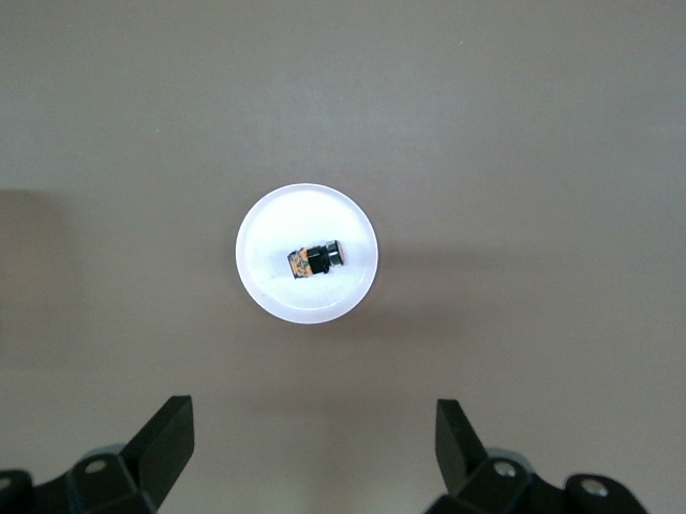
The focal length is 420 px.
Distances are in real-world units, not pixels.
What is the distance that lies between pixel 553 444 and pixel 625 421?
10.4cm

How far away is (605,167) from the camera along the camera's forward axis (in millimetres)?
523

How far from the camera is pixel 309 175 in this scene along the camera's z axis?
53.5cm

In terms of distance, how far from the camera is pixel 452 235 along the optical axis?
1.783 feet

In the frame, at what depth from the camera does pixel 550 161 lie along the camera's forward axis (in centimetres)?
52.4

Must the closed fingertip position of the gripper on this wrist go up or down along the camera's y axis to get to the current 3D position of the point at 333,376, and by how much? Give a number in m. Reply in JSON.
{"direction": "down", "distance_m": 0.106}

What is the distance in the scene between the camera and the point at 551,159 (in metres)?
0.523

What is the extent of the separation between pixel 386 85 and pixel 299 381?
413 millimetres

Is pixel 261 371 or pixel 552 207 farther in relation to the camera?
pixel 261 371

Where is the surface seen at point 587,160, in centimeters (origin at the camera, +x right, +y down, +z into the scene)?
(30.7, -12.5, 52.2)

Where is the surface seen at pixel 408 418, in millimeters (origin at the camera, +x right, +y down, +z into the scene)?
(90, 227, 589)

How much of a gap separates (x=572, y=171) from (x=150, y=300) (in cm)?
58.6

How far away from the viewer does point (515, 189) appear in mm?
531

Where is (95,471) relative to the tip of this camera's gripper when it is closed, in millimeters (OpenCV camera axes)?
(-52, -6, -61)

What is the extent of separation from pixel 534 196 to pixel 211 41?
1.478 ft

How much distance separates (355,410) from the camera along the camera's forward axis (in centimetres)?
59.0

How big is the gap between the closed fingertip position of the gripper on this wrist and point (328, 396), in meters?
0.445

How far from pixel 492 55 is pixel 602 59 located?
134mm

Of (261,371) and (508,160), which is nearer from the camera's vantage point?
(508,160)

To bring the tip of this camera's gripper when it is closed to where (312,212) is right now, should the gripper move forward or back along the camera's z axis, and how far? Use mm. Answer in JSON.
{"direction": "forward", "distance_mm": 376}

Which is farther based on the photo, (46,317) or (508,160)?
(46,317)

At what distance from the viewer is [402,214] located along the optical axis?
0.541 meters

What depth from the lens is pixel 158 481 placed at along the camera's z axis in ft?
0.398

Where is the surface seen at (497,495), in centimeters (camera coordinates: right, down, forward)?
(3.5, 5.5, 9.5)

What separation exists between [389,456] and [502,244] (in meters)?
0.343
